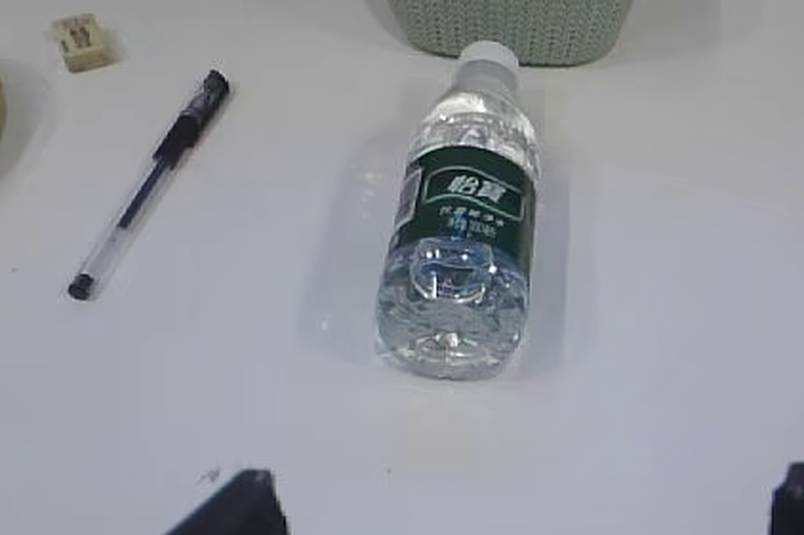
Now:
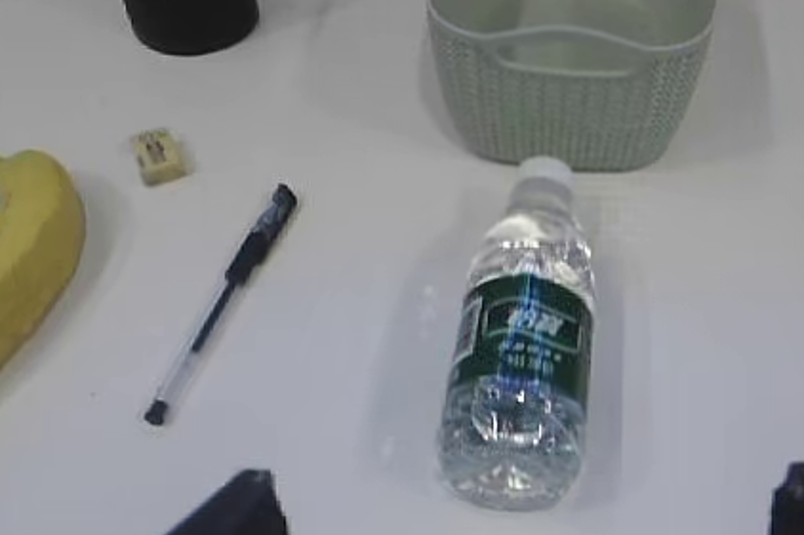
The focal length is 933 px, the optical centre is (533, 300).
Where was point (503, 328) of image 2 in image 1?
[444, 194]
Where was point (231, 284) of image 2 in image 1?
[160, 165]
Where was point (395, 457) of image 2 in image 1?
[333, 333]
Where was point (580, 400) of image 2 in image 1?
[523, 269]
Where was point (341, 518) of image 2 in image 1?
[277, 390]
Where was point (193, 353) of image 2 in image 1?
[120, 229]
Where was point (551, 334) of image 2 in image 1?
[493, 200]
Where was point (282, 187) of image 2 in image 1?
[214, 73]
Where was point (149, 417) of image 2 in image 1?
[73, 291]
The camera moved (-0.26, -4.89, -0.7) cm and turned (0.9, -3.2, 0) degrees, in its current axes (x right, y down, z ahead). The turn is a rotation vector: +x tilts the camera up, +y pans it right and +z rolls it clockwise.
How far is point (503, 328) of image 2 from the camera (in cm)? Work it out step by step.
Match in image 1: (444, 194)
Lens distortion: small
With the camera's turn undone = (444, 194) rotated by (-0.9, 3.2, 0) degrees = (496, 209)
Disparity in y = 209 - 328 = -119 px
Pixels from centre = 209 - 300 = -91 px
Depth = (focal length × move down - pixels from centre × move ahead) / disparity = (933 × (-4.89) - (-91) × (-0.7)) / (-119) = (-4562.37 - 63.7) / (-119) = -4626.07 / (-119) = 38.9 cm
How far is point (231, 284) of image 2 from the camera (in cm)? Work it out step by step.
Match in image 1: (160, 165)
Lens distortion: small
With the camera's turn undone = (160, 165) rotated by (-0.9, 3.2, 0) degrees = (220, 183)
Disparity in y = 183 - 284 = -101 px
Pixels from centre = 183 - 300 = -117 px
Depth = (focal length × move down - pixels from centre × move ahead) / disparity = (933 × (-4.89) - (-117) × (-0.7)) / (-101) = (-4562.37 - 81.9) / (-101) = -4644.27 / (-101) = 46.0 cm
